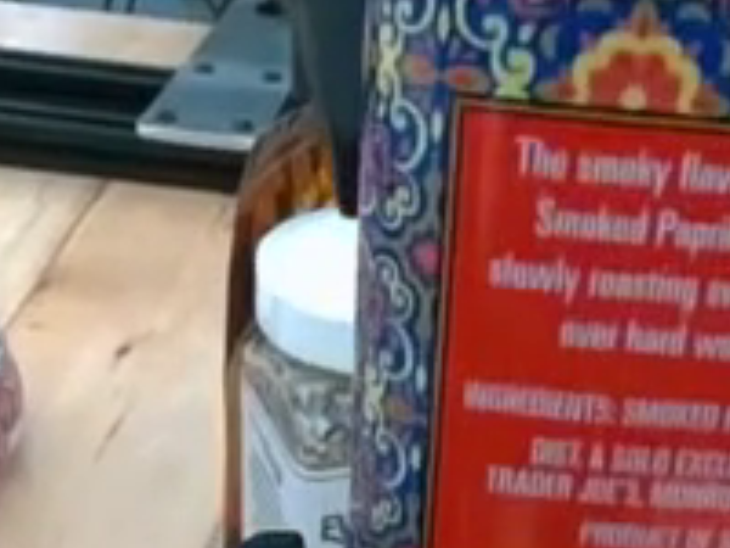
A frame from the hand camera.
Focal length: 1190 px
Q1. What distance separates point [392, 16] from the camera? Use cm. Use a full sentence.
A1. Measured from the camera, point [392, 16] is 6.9 cm away.

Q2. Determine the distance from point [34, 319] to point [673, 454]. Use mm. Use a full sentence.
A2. The distance of point [34, 319] from point [673, 454] is about 351 mm.

